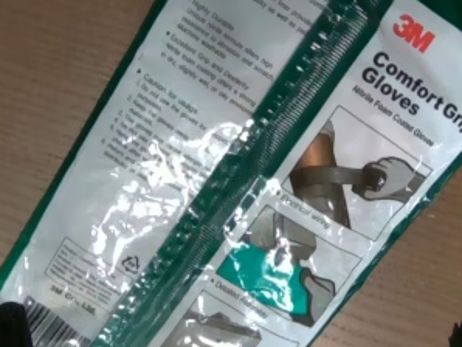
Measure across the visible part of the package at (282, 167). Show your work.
True size ≈ 13.1 cm
Edges: (135, 40), (382, 254)
Size in pixels = √((382 − 135)² + (254 − 40)²) = 327 px
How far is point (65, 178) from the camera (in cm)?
20.7
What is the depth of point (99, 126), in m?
0.20
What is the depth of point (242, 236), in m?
0.20
